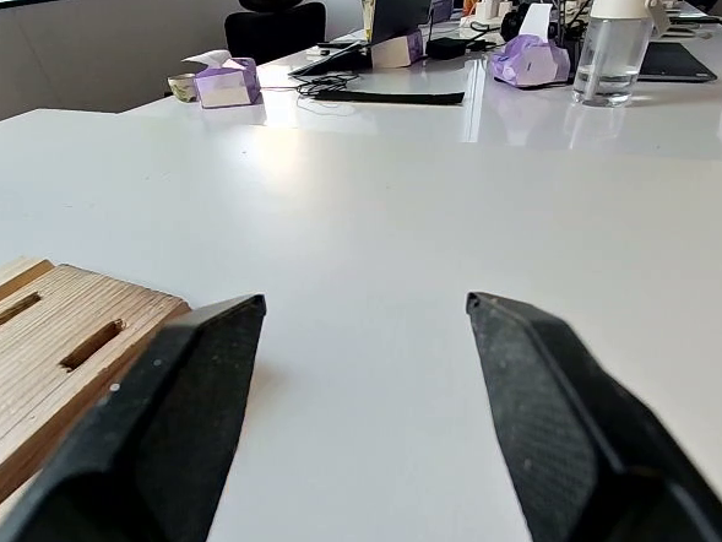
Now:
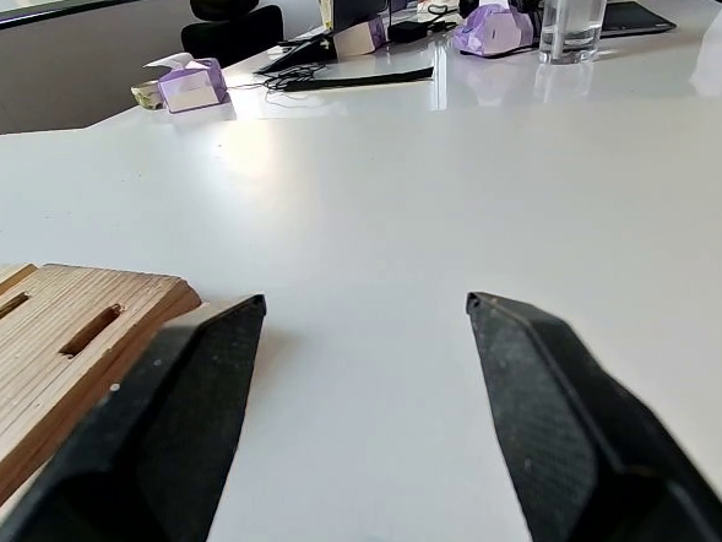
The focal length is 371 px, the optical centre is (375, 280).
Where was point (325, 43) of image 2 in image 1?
[363, 50]
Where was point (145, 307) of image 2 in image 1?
[145, 326]
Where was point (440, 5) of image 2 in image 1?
[483, 23]
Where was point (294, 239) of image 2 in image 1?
[299, 267]
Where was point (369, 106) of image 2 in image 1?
[395, 127]
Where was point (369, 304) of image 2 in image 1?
[360, 351]
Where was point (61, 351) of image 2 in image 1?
[62, 362]
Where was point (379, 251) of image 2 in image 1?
[378, 294]
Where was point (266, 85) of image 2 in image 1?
[299, 90]
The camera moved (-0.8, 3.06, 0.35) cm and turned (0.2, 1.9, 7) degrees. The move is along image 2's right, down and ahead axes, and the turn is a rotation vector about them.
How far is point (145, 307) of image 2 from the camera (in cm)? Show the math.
Same point in image 1: (145, 326)
Lens distortion: small
Corrected for the turn = (145, 326) rotated by (-0.2, -1.9, -7) degrees = (135, 357)
Parallax in y = 357 − 307 = 50 px
Pixels from centre = 357 − 280 = 77 px
Depth = (focal length × move down − pixels from centre × move ahead) ÷ parallax = (371 × 3.06 − 77 × 0.35) ÷ 50 = (1135.26 − 26.95) ÷ 50 = 1108.31 ÷ 50 = 22.2 cm
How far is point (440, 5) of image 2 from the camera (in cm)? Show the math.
Same point in image 1: (483, 23)
Lens distortion: small
Corrected for the turn = (483, 23) rotated by (-0.2, -1.9, -7) degrees = (438, 16)
Parallax in y = 16 − 5 = 11 px
Pixels from centre = 16 − 280 = -264 px
Depth = (focal length × move down − pixels from centre × move ahead) ÷ parallax = (371 × 3.06 − (-264) × 0.35) ÷ 11 = (1135.26 − (-92.4)) ÷ 11 = 1227.66 ÷ 11 = 111.6 cm
